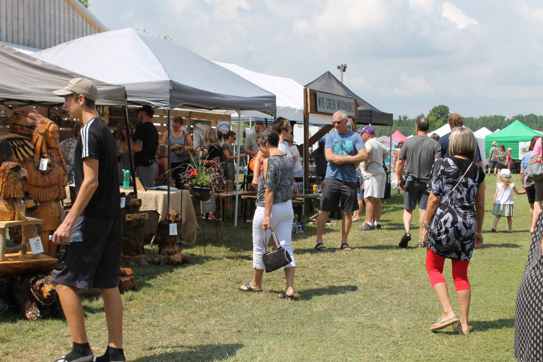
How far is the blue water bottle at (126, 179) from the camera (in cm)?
715.6
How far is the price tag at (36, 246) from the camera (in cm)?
430.5
